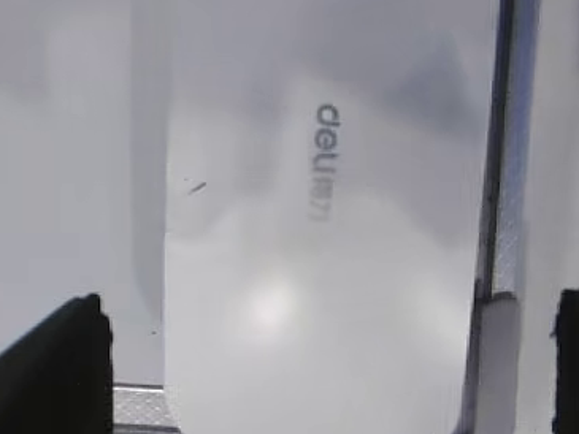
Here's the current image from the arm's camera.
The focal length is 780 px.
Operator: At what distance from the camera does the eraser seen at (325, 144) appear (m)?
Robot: 0.149 meters
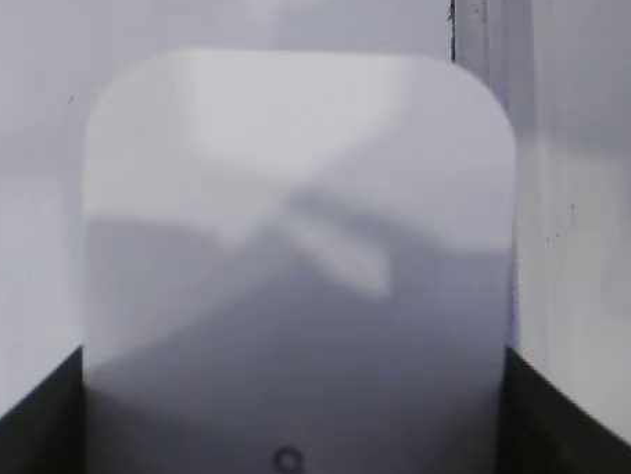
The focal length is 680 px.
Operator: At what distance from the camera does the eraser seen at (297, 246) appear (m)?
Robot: 0.096 meters
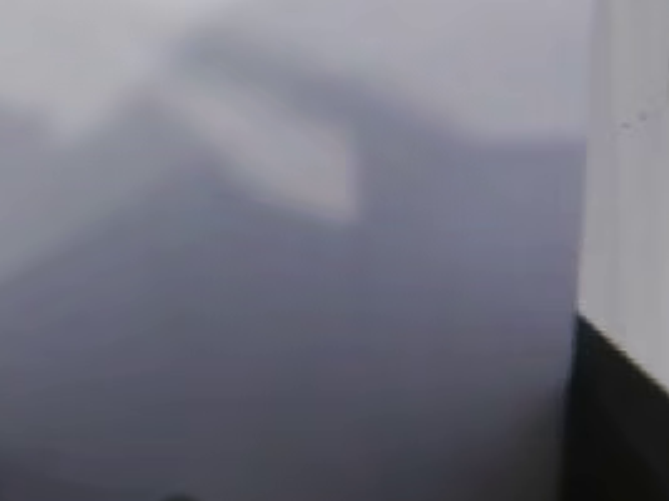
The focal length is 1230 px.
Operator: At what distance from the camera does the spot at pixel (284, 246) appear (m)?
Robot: 0.096 meters
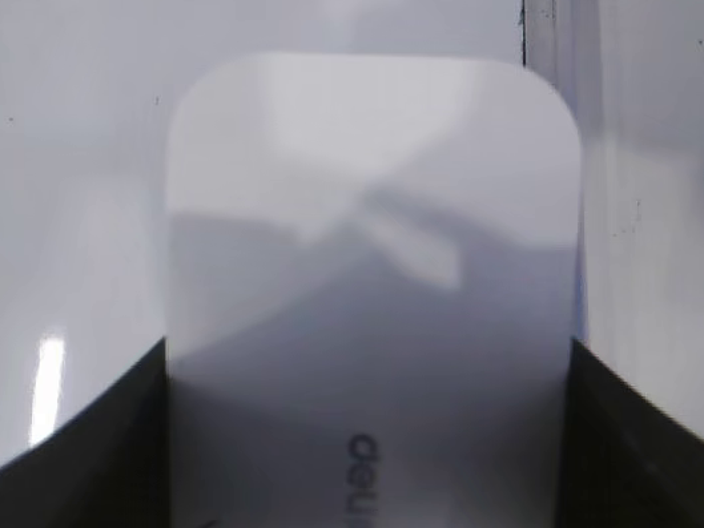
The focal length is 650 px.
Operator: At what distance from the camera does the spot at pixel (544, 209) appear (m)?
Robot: 0.095 meters
